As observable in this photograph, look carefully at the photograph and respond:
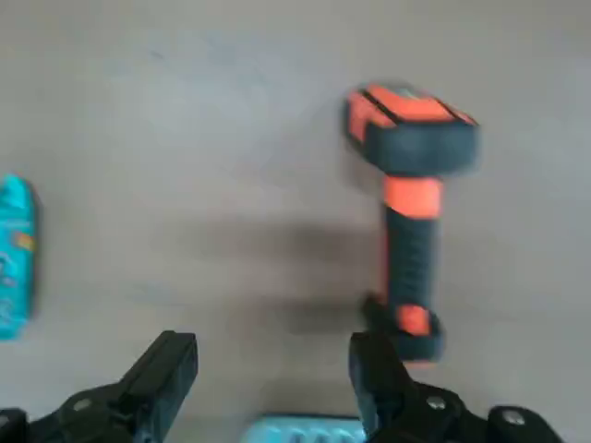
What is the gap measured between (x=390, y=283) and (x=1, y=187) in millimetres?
299

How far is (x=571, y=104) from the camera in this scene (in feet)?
0.932

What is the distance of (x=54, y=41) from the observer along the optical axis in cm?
26.4

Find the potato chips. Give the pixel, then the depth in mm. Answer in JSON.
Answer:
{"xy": [15, 258], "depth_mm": 270}

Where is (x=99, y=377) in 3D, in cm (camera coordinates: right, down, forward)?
(-17.1, 13.0, 30.4)

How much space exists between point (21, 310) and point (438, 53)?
0.386m

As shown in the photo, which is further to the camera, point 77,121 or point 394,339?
point 77,121

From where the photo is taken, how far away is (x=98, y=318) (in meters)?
0.296

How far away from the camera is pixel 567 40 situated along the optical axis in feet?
0.908

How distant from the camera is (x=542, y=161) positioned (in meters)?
0.291

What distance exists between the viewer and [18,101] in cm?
26.9

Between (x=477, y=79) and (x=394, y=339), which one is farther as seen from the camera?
(x=477, y=79)

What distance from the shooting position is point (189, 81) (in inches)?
10.68

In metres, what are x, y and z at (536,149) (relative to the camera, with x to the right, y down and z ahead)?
(0.194, -0.062, 0.289)

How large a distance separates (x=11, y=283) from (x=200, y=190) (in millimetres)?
160

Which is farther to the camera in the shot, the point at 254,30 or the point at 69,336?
the point at 69,336

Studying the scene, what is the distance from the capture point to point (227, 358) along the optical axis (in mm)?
306

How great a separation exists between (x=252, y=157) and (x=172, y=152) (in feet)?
0.206
